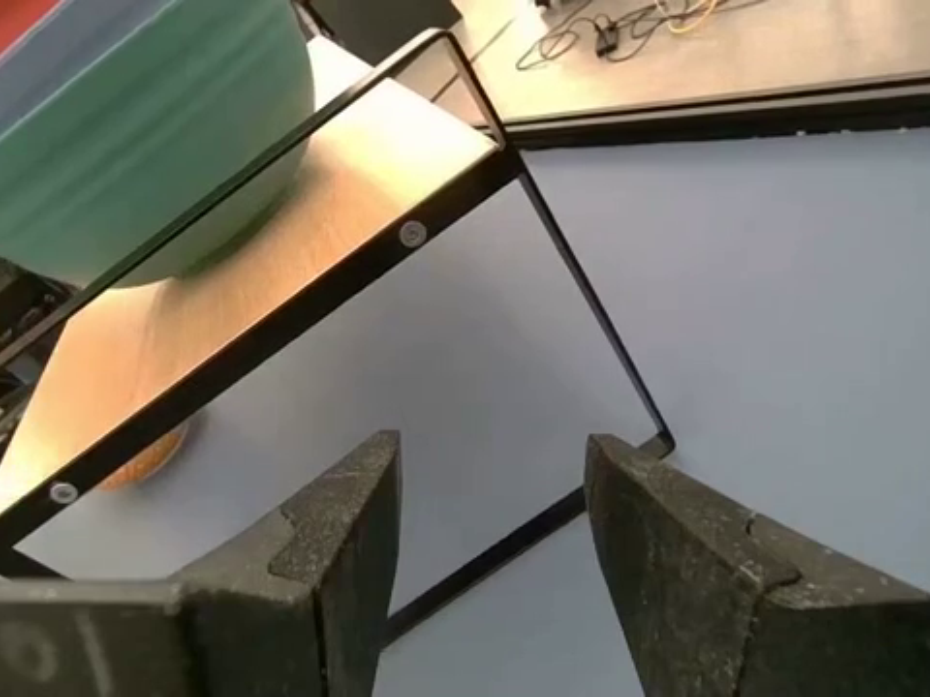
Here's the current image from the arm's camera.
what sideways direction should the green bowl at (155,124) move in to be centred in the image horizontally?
Right.

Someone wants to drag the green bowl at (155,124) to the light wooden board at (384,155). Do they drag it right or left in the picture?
Right.

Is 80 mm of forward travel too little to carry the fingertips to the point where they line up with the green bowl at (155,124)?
Yes.

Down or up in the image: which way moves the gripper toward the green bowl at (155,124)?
Up.

